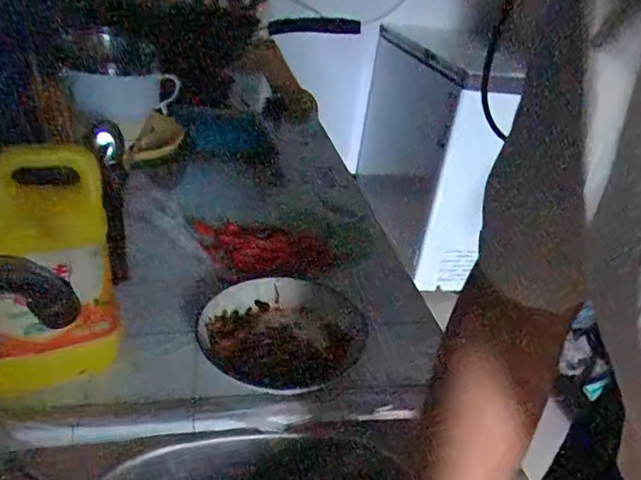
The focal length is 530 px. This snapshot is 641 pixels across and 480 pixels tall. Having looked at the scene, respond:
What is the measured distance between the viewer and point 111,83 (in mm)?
670

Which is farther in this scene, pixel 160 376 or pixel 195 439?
pixel 160 376

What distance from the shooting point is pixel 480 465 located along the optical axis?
34.2cm

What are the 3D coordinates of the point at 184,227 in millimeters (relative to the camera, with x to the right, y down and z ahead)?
(-179, -17, 694)

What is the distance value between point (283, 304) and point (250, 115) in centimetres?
23.6

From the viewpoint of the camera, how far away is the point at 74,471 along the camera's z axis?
0.43 meters

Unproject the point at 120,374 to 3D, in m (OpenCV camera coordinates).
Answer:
(-0.194, 0.131, 0.515)

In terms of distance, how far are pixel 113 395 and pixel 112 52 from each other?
36.8cm

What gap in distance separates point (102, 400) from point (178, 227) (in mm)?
258

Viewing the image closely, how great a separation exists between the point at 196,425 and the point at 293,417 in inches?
3.45

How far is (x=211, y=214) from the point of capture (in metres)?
0.72

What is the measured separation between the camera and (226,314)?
0.60 m

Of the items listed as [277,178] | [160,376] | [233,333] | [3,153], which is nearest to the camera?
[3,153]

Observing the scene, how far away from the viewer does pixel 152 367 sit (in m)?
0.53

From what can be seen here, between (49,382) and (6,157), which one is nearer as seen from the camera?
(6,157)

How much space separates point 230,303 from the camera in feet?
1.98

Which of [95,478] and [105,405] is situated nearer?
[95,478]

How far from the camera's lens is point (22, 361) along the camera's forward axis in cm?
48.4

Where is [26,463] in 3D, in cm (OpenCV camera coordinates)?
(-23.4, 17.8, 42.2)

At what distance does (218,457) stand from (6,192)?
291 millimetres

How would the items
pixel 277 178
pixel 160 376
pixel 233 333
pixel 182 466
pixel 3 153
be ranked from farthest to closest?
pixel 277 178 → pixel 233 333 → pixel 160 376 → pixel 182 466 → pixel 3 153

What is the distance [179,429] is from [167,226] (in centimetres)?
28.9

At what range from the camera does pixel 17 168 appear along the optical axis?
41.7cm
